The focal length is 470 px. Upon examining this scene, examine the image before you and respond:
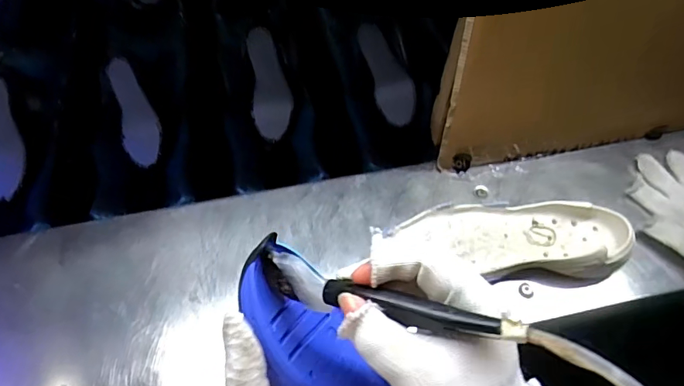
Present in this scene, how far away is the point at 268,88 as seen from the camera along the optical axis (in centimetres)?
74.1

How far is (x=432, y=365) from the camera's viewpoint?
239 millimetres

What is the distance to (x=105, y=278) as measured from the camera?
0.552m

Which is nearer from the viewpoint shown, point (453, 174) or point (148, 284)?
point (148, 284)

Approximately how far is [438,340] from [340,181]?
397mm

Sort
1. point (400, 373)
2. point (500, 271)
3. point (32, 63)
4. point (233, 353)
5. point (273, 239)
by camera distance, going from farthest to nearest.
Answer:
point (32, 63), point (500, 271), point (273, 239), point (233, 353), point (400, 373)

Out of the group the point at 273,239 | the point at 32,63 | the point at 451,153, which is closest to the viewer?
the point at 273,239

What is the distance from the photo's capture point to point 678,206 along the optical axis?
1.968ft

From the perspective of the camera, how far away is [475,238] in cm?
56.4

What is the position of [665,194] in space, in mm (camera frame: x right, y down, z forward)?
(417, 1, 613)

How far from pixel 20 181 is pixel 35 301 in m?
0.219

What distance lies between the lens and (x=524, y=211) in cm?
56.7

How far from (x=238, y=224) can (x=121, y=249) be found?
14.0 centimetres

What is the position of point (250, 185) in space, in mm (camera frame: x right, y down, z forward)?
(-131, -11, 681)

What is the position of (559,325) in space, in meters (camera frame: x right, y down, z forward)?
(0.245, 0.150, 0.537)

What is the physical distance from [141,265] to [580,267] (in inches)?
19.75

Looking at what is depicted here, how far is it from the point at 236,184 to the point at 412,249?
276 millimetres

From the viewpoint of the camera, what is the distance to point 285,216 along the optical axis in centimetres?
59.6

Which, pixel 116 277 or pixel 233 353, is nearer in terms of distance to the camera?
pixel 233 353

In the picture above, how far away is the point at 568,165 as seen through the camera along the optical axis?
2.127ft

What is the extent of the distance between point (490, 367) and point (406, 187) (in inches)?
15.67

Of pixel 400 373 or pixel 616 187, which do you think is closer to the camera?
pixel 400 373

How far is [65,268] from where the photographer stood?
1.839 feet
